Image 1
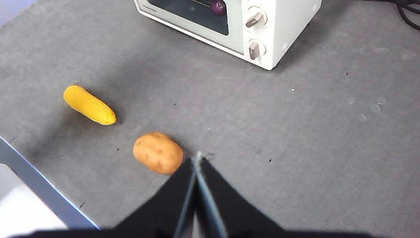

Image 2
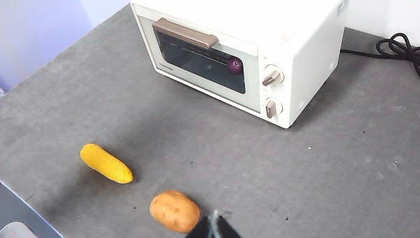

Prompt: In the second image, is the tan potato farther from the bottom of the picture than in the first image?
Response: no

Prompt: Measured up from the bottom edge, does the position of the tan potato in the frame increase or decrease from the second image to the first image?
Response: increase

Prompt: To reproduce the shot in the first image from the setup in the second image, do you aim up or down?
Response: down

